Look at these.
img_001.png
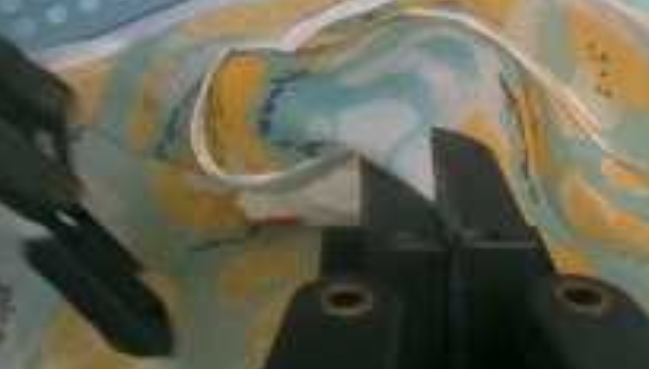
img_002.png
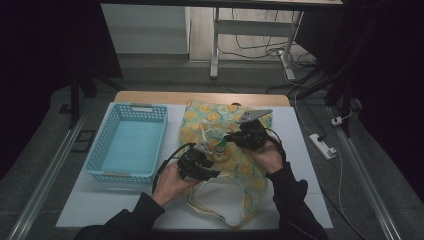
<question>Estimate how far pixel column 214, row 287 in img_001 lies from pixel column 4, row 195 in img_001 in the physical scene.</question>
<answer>8.1 cm.</answer>
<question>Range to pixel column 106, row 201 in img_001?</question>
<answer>23.2 cm.</answer>
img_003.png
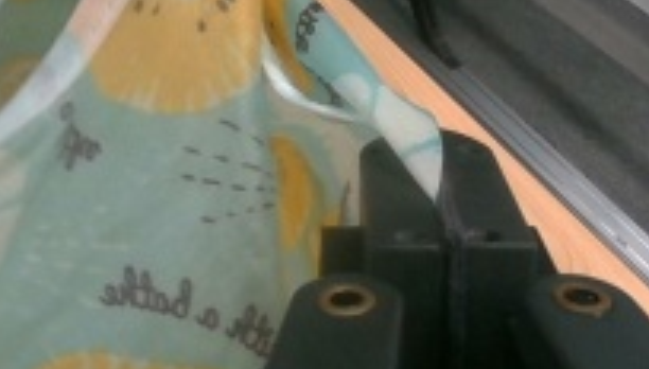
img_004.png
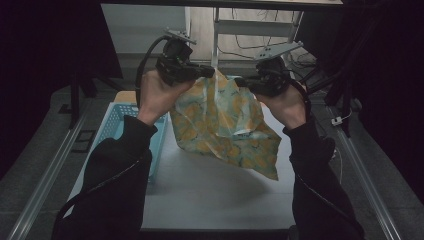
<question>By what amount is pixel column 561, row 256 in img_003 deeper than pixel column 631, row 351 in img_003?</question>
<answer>46.7 cm.</answer>
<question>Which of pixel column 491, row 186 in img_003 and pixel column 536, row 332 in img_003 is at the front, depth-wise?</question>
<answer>Pixel column 536, row 332 in img_003.</answer>
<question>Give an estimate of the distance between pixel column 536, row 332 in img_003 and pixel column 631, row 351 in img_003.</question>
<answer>0.9 cm.</answer>
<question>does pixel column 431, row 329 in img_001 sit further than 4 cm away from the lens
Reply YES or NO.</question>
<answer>YES.</answer>
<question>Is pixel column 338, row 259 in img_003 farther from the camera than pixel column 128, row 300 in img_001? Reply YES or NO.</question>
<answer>NO.</answer>
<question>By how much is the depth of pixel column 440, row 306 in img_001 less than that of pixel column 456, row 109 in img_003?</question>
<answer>54.1 cm.</answer>
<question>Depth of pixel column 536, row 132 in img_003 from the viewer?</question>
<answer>148.7 cm.</answer>
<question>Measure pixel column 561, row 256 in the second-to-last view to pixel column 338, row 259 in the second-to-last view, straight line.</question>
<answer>47.9 cm.</answer>
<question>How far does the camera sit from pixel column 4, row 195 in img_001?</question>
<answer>16.7 cm.</answer>
